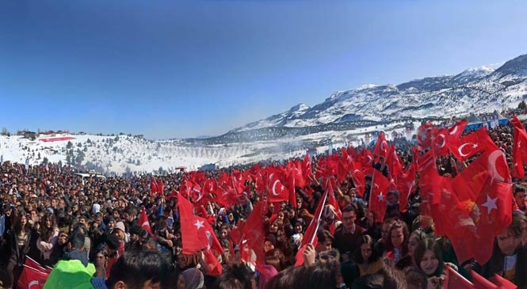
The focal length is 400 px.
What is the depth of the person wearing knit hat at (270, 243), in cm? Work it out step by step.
Opposite edges: (269, 234), (268, 252)
True size ≈ 22.6 cm
Size in pixels = sqrt((269 - 268)^2 + (252 - 234)^2) = 18 px
Depth = focal length * true size / size in pixels = 400 * 22.6 / 18 = 502.2 cm
